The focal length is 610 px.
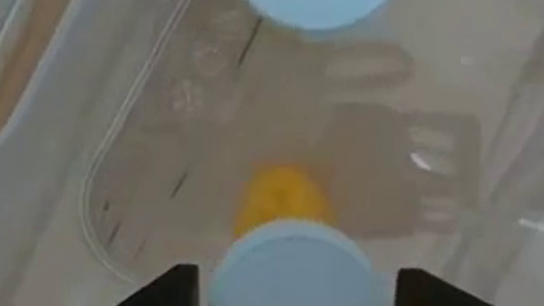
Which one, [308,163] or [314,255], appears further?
[308,163]

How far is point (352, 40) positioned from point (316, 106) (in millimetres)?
17

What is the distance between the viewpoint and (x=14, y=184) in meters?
0.15

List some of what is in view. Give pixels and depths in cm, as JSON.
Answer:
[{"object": "white-capped medicine bottle", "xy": [297, 303], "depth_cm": 8.7}]

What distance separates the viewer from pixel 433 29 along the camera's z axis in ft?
0.48

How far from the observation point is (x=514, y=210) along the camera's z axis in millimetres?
155

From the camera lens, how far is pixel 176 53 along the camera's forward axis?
14.6cm

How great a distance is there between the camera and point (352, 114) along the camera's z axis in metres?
0.15

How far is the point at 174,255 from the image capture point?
0.15m

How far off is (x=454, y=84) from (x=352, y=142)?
0.03 meters

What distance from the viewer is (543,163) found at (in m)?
0.15

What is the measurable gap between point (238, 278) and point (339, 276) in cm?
1.4

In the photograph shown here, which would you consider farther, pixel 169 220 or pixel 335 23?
pixel 169 220

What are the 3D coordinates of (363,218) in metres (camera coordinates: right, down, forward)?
(0.023, 0.016, 0.153)

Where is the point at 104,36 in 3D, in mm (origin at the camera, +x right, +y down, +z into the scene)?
(-39, -27, 144)

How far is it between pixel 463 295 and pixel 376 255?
0.208ft

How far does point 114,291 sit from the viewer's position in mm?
154
